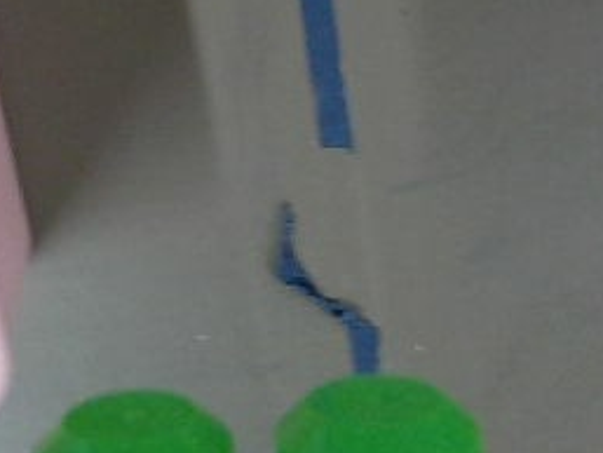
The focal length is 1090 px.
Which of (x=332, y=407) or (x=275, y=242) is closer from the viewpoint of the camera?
(x=332, y=407)

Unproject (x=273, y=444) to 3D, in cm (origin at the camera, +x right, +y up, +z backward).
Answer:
(-0.9, -6.9, -35.3)

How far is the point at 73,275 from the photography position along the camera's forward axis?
1.103 feet

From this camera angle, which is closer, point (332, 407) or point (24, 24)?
point (332, 407)

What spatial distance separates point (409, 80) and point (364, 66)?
0.014m

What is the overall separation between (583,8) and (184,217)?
135 millimetres

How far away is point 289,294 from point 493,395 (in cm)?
7.2

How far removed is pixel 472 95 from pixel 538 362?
8.7cm

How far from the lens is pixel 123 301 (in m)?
0.340

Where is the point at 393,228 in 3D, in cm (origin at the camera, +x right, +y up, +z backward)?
(2.8, -0.1, -34.3)

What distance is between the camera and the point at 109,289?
33.8 centimetres

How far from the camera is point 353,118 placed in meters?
0.335

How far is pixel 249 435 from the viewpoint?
1.156ft

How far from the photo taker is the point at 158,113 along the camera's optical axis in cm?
32.9

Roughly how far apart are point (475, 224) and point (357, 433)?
21.4 centimetres

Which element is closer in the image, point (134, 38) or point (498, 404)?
point (134, 38)

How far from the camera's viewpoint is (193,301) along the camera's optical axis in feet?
1.121

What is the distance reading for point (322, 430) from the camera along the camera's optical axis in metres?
0.140

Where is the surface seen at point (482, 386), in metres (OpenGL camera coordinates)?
(0.056, -0.050, -0.356)

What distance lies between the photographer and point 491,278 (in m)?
0.349

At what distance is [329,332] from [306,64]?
8.4 cm

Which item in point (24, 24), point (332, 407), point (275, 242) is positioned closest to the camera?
point (332, 407)

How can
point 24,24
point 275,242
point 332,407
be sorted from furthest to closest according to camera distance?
1. point 275,242
2. point 24,24
3. point 332,407
